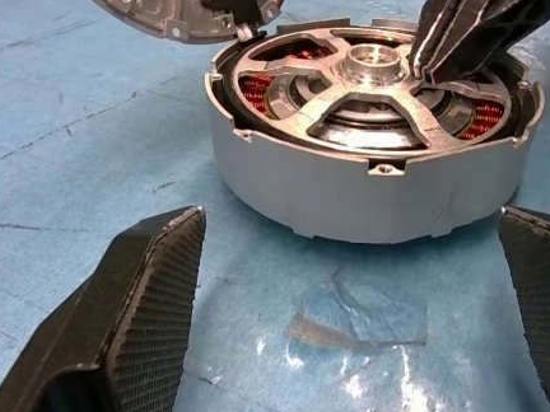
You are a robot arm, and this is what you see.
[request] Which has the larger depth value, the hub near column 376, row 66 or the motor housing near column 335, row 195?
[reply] hub
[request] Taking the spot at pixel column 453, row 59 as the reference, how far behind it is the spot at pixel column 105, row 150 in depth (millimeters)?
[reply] 44
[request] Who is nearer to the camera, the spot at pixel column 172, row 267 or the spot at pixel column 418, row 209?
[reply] spot at pixel column 172, row 267
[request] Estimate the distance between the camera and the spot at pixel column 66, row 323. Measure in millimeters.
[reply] 68
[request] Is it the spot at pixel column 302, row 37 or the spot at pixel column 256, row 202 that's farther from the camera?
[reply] spot at pixel column 302, row 37
